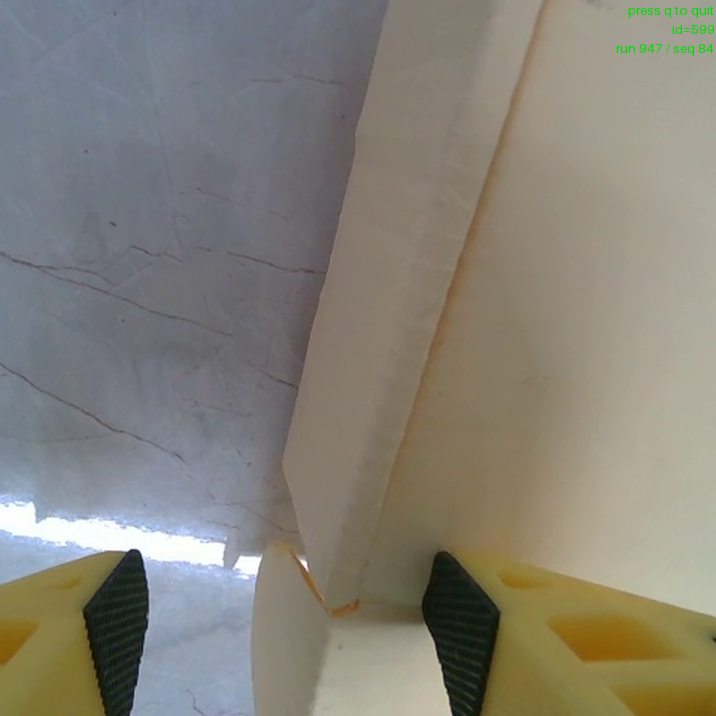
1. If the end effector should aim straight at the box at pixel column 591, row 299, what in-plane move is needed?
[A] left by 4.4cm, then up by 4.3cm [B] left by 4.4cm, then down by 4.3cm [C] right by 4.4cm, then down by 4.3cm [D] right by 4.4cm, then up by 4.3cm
[D] right by 4.4cm, then up by 4.3cm
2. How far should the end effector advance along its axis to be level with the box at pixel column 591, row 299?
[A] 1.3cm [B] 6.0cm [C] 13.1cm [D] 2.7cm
[A] 1.3cm
